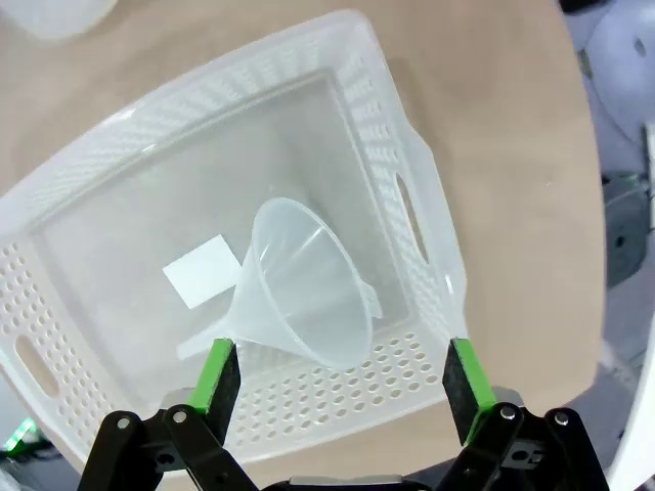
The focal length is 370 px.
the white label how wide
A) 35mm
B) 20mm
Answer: A) 35mm
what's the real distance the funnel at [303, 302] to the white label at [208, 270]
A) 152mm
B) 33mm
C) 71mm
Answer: C) 71mm
